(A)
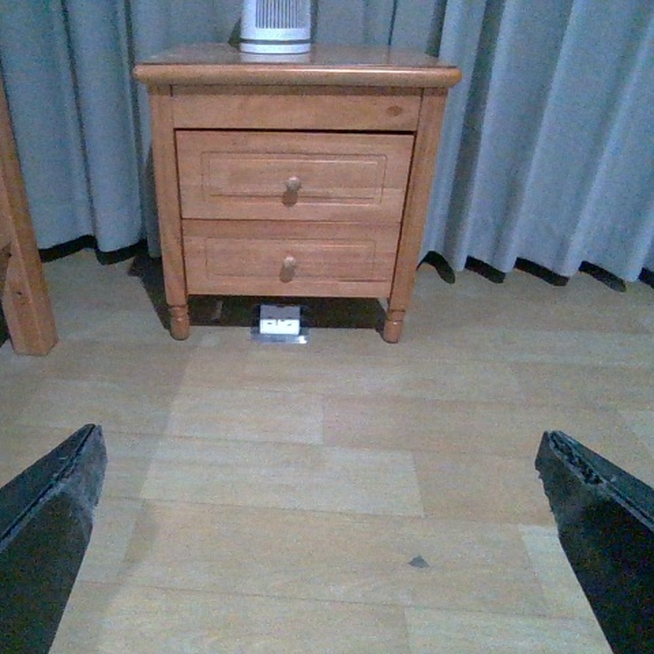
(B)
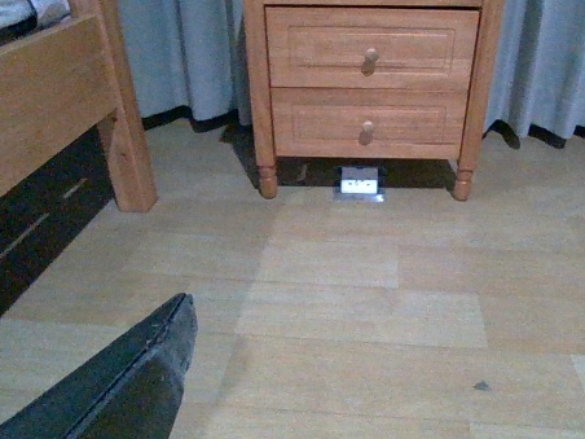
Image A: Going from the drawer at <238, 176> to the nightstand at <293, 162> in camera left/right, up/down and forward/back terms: 0.090 m right, 0.019 m up and 0.013 m back.
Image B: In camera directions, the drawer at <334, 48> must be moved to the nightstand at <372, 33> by 0.066 m right, 0.023 m up and 0.014 m back.
